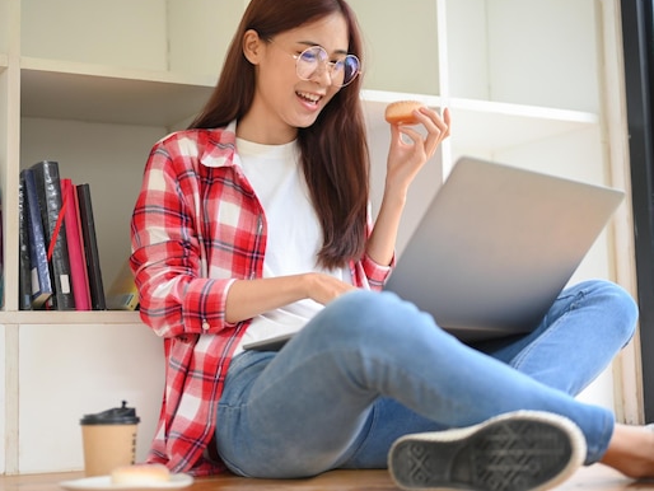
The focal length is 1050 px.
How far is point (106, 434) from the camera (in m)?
1.25
